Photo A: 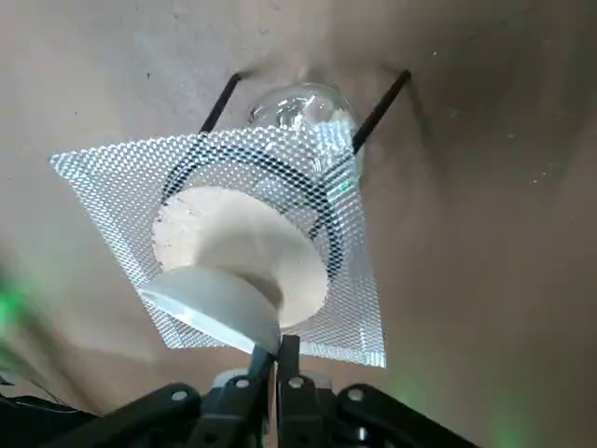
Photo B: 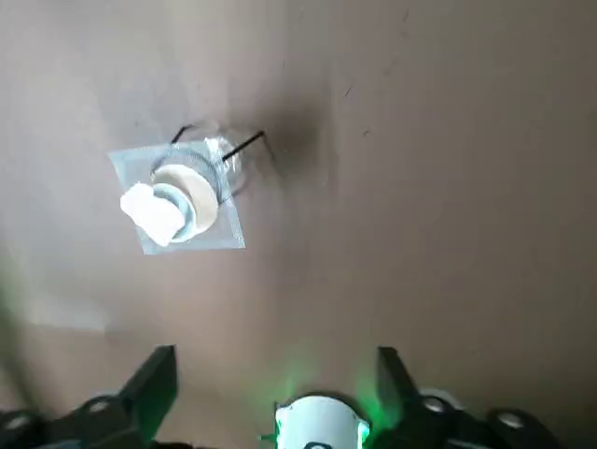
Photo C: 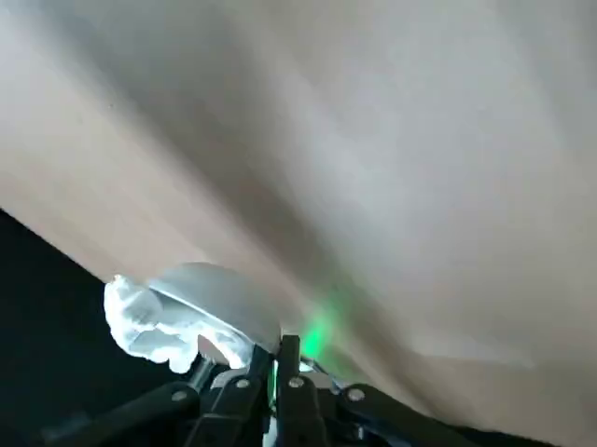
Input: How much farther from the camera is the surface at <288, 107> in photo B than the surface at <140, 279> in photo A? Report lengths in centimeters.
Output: 27.5
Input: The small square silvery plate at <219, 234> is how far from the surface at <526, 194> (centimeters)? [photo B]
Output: 39.5
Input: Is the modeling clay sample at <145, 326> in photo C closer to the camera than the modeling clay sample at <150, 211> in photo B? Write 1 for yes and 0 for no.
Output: 1
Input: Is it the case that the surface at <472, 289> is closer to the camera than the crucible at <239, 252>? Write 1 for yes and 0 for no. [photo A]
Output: 0
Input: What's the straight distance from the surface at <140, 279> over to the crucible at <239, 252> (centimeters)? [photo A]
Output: 6.8
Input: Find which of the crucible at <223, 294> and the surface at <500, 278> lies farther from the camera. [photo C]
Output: surface at <500, 278>
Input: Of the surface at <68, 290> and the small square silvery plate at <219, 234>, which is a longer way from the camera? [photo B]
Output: surface at <68, 290>
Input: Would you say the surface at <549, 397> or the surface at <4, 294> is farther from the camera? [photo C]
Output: surface at <4, 294>
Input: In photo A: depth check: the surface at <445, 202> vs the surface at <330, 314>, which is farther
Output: surface at <445, 202>
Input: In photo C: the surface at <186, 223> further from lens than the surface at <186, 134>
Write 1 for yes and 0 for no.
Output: 1
